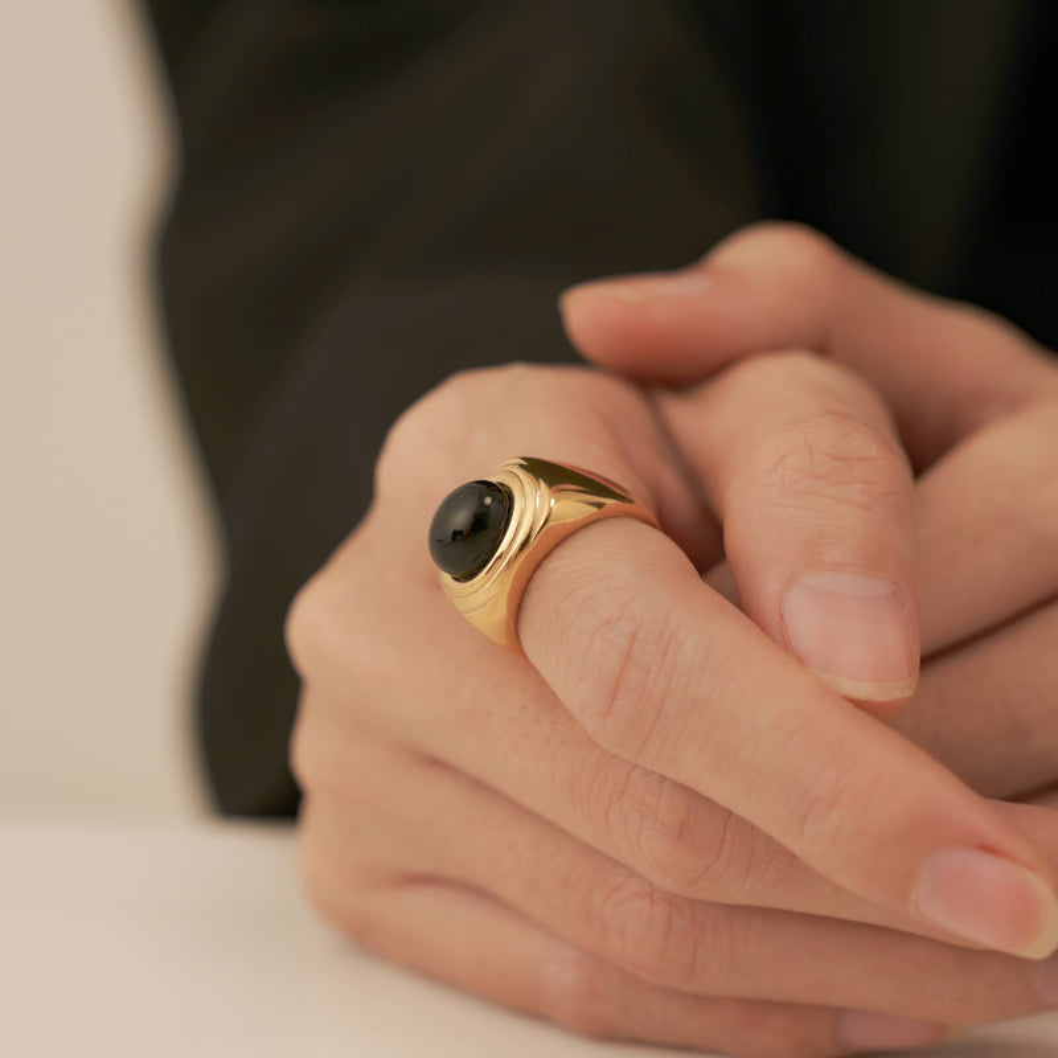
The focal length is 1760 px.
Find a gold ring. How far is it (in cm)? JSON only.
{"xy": [515, 533], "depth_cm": 18.0}
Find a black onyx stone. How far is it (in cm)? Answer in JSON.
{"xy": [468, 528], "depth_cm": 18.1}
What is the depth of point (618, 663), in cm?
17.2
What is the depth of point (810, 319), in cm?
24.7
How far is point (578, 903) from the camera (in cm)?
20.1
